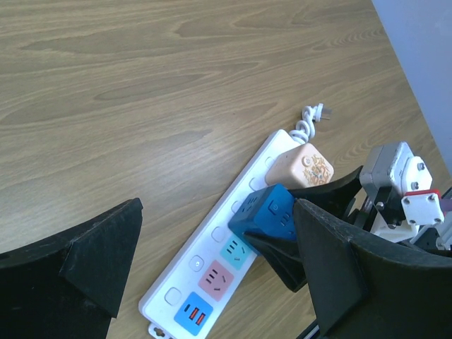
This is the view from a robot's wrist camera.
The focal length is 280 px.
- How long is the beige plug physically? Tell me briefly.
- About 7.6 centimeters, I think.
- distance camera the beige plug
Tell me briefly.
- Approximately 33.0 centimeters.
- I'd like the distance from the camera to the power strip. Tell me briefly.
- 29.7 centimeters, roughly.
